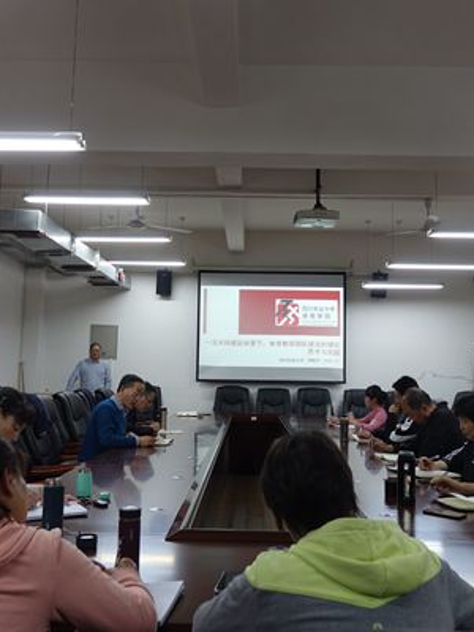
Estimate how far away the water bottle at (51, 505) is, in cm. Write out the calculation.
Opposite edges: (53, 481), (53, 528)
Real size ≈ 14.3 cm
Size in the image = 528 - 481 = 47 px
Focal length ≈ 630 px
Depth = focal length * real size / size in the image = 630 * 14.3 / 47 = 191.7 cm
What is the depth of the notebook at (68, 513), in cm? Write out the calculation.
Opposite edges: (27, 514), (87, 508)
Real size ≈ 21.2 cm
Size in the image = sqrt((87 - 27)^2 + (514 - 508)^2) = 60 px
Depth = focal length * real size / size in the image = 630 * 21.2 / 60 = 222.6 cm
